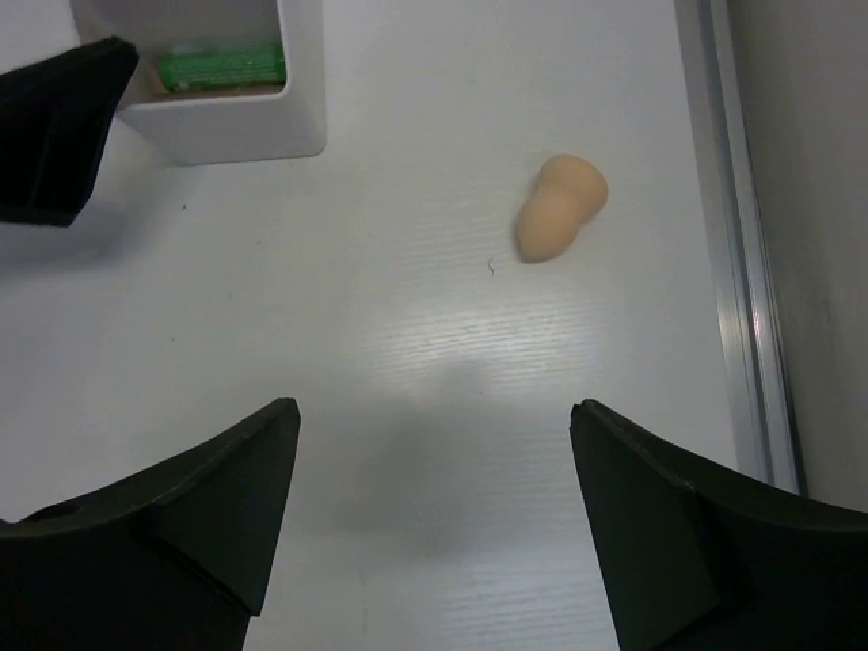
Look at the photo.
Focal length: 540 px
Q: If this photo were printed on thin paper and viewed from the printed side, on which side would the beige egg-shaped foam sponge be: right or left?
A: Right
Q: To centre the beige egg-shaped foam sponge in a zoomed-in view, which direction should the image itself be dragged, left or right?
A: Left
